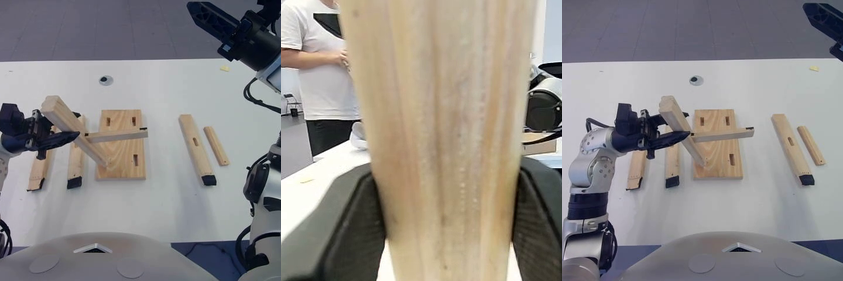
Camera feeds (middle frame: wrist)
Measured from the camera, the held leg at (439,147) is 2.6 inches away.
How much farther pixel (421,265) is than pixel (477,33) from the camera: 1.0 inches.
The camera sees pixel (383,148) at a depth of 2.7 inches.
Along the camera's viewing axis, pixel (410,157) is 2.6 inches out.
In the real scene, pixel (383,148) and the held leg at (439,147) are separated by 0.6 inches, point to point.
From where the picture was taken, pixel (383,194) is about 3.0 inches away.
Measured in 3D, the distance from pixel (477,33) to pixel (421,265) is 2.8 inches.
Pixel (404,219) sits 3.0 inches from the camera.
